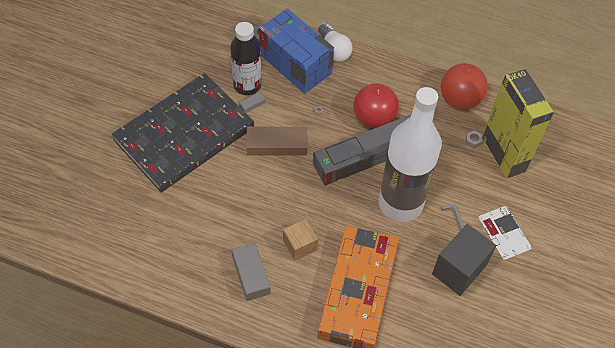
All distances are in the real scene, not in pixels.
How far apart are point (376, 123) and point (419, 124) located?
25.9 cm

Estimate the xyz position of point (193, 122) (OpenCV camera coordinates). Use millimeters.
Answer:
(-196, -88, 1500)

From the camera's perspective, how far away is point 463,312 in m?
1.357

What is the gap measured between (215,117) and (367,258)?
370 mm

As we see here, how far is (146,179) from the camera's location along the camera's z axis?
1.464m

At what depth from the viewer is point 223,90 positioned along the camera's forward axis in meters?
1.562

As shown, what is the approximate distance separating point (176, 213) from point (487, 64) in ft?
4.984

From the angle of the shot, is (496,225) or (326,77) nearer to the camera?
(496,225)

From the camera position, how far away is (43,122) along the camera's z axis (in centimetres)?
151.6

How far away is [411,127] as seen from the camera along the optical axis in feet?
4.092

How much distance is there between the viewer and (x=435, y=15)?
2.773m

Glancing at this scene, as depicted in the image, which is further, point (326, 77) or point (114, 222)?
point (326, 77)

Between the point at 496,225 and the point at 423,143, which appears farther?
the point at 496,225

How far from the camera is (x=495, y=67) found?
2.673 m

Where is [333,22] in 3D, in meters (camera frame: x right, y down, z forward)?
(0.081, -0.476, 2.747)

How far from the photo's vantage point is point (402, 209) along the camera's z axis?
140.0 cm

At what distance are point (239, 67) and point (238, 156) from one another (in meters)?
0.151
